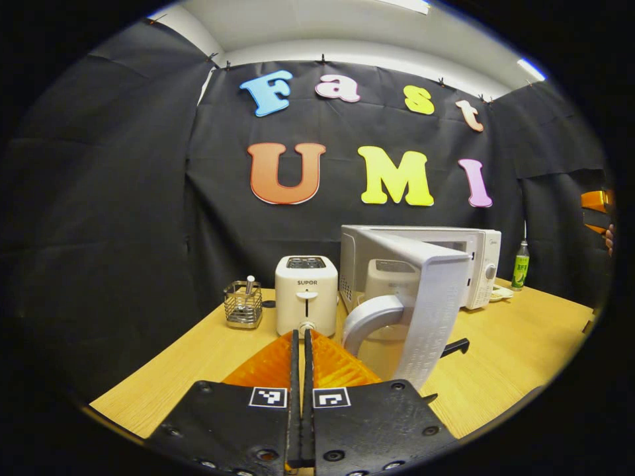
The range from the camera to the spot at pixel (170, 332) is 56.8 centimeters.
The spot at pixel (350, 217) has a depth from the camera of 81.0 centimeters.
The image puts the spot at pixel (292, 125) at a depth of 78.6 centimeters.
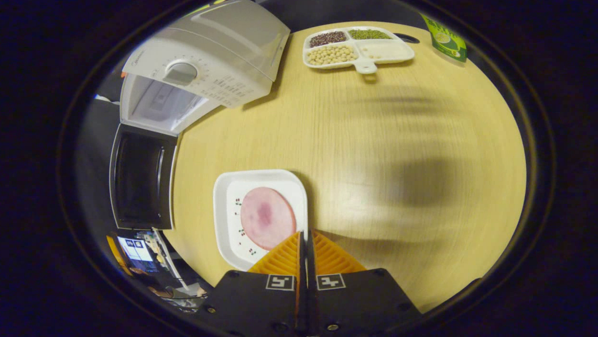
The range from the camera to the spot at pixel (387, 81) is 12.8 centimeters.
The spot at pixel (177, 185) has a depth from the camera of 36.2 centimeters.
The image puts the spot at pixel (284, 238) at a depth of 15.1 centimeters.
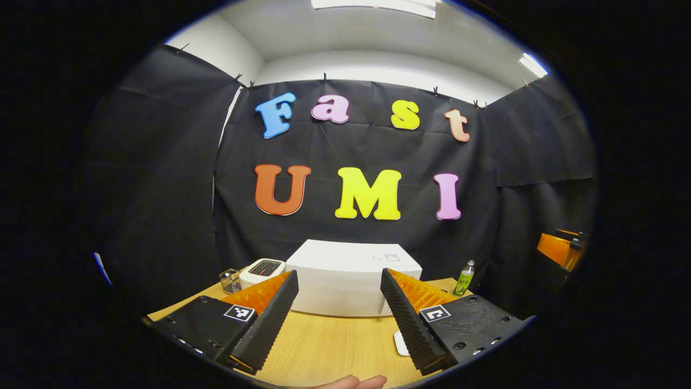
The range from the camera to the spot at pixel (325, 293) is 42.5 centimeters.
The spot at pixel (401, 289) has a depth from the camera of 10.3 centimeters.
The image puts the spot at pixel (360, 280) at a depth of 41.9 centimeters.
